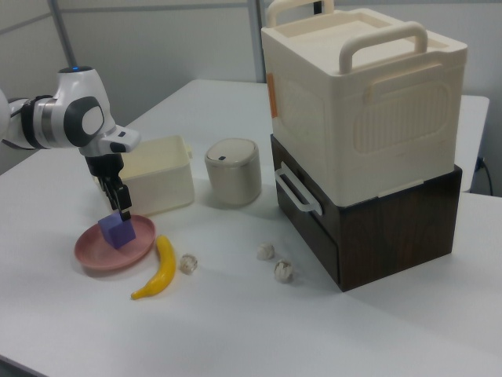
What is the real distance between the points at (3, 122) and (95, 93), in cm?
28.0
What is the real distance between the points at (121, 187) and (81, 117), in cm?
20.5
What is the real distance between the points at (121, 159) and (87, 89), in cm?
18.4
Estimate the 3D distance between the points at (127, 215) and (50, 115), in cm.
31.4
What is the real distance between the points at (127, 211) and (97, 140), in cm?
19.1
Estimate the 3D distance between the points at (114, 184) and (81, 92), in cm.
22.6
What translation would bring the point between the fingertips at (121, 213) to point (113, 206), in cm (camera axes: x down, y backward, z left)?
-1.4, -1.3, 2.4
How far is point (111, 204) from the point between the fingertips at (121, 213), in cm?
3.5
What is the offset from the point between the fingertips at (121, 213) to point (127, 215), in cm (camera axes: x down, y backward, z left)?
0.4, 3.5, -2.2
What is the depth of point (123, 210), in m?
1.089
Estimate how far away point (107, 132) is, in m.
0.993
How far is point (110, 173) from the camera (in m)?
1.039
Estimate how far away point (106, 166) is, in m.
1.028
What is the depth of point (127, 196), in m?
1.054
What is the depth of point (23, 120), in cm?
88.1
